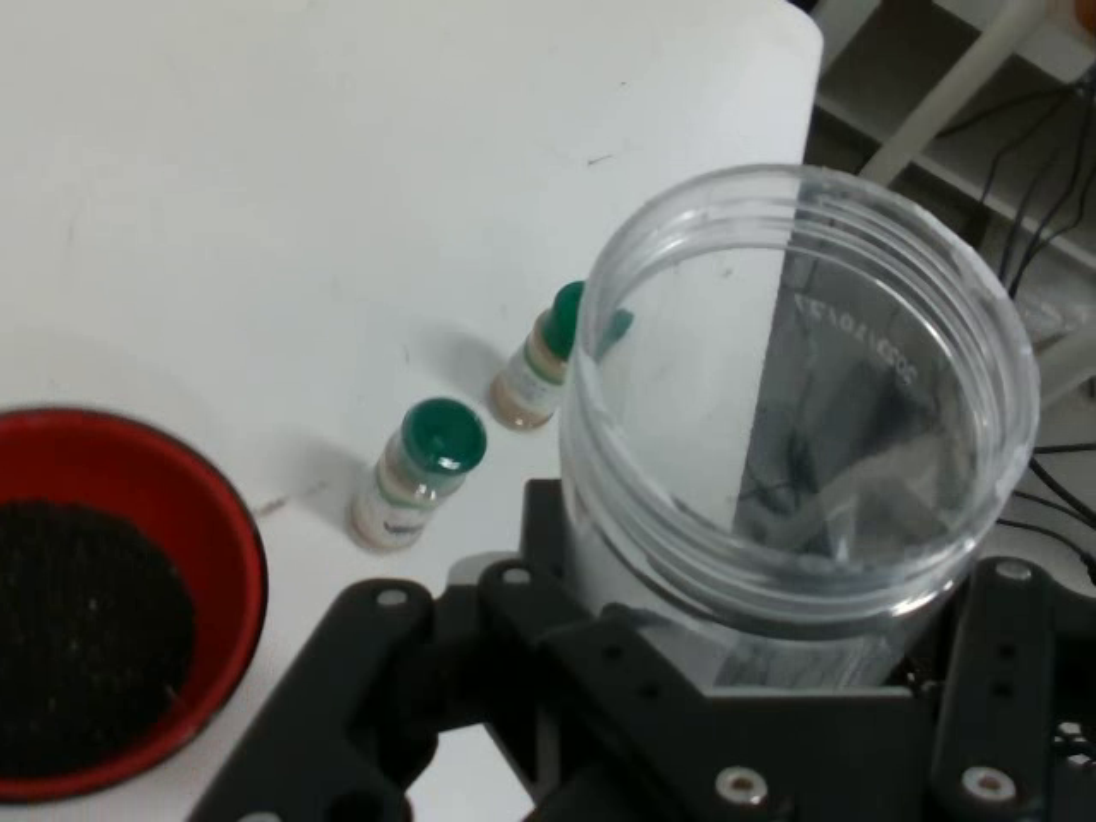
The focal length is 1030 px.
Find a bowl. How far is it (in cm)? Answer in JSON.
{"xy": [221, 516], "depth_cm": 42.8}
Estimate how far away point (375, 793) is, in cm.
10.1
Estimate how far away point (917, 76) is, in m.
1.437
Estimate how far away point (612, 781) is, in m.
0.104
